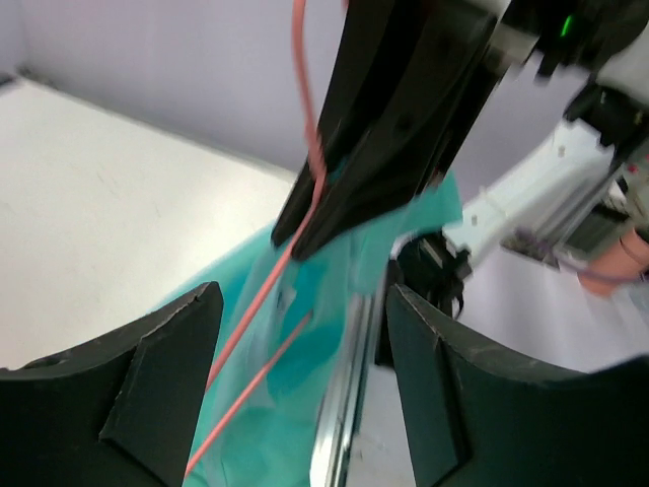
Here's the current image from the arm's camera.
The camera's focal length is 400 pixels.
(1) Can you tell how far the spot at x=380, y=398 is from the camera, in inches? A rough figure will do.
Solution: 19 in
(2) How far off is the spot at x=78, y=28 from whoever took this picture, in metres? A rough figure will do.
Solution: 0.70 m
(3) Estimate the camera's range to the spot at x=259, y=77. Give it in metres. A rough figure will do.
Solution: 0.69 m
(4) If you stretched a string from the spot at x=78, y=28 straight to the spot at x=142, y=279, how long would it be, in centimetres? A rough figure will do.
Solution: 52 cm
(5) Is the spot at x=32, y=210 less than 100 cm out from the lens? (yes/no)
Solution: yes
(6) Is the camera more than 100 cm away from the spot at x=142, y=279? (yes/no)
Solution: no
